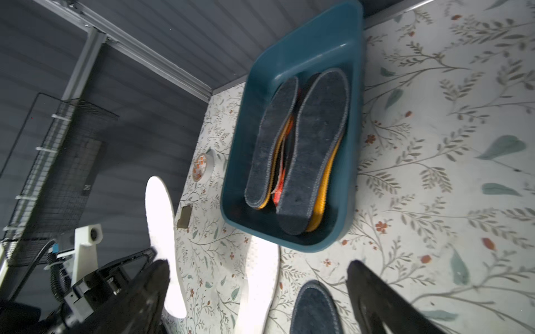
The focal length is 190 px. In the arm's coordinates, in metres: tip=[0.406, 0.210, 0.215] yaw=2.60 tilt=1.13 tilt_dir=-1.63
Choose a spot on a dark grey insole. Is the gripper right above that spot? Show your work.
Dark grey insole: at (279, 109)
Going straight down, the gripper lands at: (378, 268)
Gap right in the picture ~ -0.097 m
Gap up in the picture ~ 0.259 m
Picture right, in the arm's axes = (cos(yaw), sin(yaw)) = (cos(2.60), sin(2.60)) = (-0.857, 0.516)
Picture up, in the arm's axes = (-sin(yaw), cos(yaw)) = (-0.516, -0.857)
Move = gap right * picture right + gap up * picture up = -0.097 * (-0.857, 0.516) + 0.259 * (-0.516, -0.857) = (-0.051, -0.272) m
Target = tip + move = (0.406, 0.210) + (-0.051, -0.272) = (0.355, -0.062) m
Distance to move = sqrt((-0.051)**2 + (-0.272)**2) = 0.277 m
Lined up (within 0.02 m)? 0.277 >= 0.02, so no
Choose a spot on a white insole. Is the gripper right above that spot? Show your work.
White insole: at (158, 205)
Going straight down, the gripper lands at: (378, 268)
Gap right in the picture ~ -0.249 m
Gap up in the picture ~ 0.080 m
Picture right, in the arm's axes = (cos(yaw), sin(yaw)) = (cos(2.60), sin(2.60)) = (-0.857, 0.516)
Picture up, in the arm's axes = (-sin(yaw), cos(yaw)) = (-0.516, -0.857)
Move = gap right * picture right + gap up * picture up = -0.249 * (-0.857, 0.516) + 0.080 * (-0.516, -0.857) = (0.172, -0.197) m
Target = tip + move = (0.406, 0.210) + (0.172, -0.197) = (0.578, 0.013) m
Distance to move = sqrt(0.172**2 + (-0.197)**2) = 0.262 m
Lined up (within 0.02 m)? 0.262 >= 0.02, so no
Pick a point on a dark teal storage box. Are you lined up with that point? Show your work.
Dark teal storage box: at (326, 44)
Going straight down, the gripper lands at: (378, 268)
Gap right in the picture ~ 0.010 m (measured parallel to the ground, though from here the point appears left of the landing spot)
Gap up in the picture ~ 0.343 m
Picture right, in the arm's axes = (cos(yaw), sin(yaw)) = (cos(2.60), sin(2.60)) = (-0.857, 0.516)
Picture up, in the arm's axes = (-sin(yaw), cos(yaw)) = (-0.516, -0.857)
Move = gap right * picture right + gap up * picture up = 0.010 * (-0.857, 0.516) + 0.343 * (-0.516, -0.857) = (-0.186, -0.289) m
Target = tip + move = (0.406, 0.210) + (-0.186, -0.289) = (0.220, -0.079) m
Distance to move = sqrt((-0.186)**2 + (-0.289)**2) = 0.344 m
Lined up (within 0.02 m)? 0.344 >= 0.02, so no
